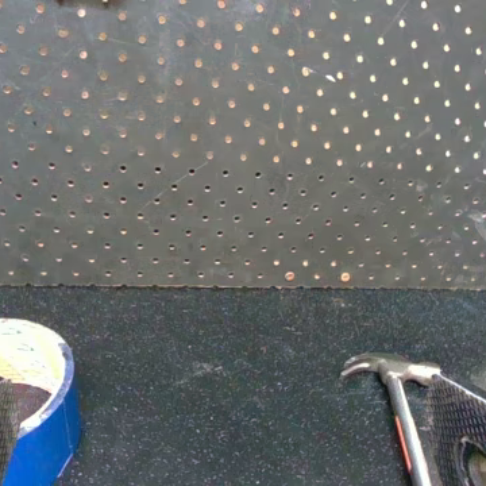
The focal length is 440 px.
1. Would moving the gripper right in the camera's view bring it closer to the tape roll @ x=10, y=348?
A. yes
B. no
B
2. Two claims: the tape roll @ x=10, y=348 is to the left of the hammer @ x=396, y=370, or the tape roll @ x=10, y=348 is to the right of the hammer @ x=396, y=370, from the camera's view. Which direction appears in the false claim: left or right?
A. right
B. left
A
